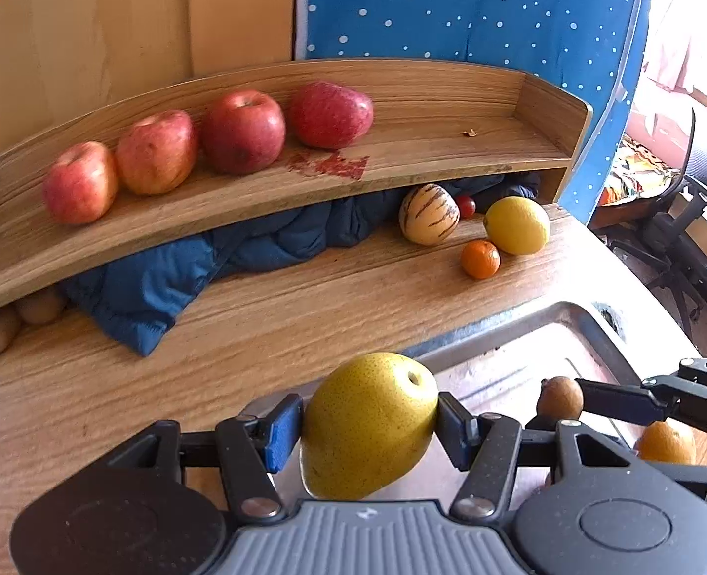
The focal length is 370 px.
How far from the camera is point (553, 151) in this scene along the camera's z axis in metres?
0.36

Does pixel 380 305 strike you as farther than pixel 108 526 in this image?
Yes

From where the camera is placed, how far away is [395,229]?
0.34 m

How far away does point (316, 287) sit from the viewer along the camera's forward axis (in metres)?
0.28

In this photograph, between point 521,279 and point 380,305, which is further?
point 521,279

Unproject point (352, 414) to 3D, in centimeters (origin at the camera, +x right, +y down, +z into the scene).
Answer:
(-0.1, 4.3, 12.0)

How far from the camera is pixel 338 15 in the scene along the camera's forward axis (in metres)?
0.26

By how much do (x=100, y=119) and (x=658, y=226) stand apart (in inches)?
66.82

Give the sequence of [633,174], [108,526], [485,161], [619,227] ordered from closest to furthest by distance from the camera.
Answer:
[108,526]
[485,161]
[633,174]
[619,227]

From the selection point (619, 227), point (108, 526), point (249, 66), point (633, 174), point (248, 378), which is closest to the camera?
point (108, 526)

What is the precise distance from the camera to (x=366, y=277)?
11.62 inches

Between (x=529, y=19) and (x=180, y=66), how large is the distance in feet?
1.25

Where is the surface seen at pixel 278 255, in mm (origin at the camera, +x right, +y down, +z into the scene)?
(-60, -26, 289)

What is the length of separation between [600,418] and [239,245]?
30.6 cm

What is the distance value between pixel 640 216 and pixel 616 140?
4.992 feet

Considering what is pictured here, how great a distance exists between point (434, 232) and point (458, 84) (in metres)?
0.19

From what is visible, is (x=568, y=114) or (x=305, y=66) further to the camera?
(x=568, y=114)

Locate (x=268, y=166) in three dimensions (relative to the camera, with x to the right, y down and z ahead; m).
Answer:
(-0.068, -0.097, 0.277)

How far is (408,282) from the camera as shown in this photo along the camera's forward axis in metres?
0.29

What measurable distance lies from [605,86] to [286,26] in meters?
0.41

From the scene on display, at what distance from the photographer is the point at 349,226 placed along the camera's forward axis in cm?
30.8

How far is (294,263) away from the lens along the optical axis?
11.67 inches

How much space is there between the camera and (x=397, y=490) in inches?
7.22
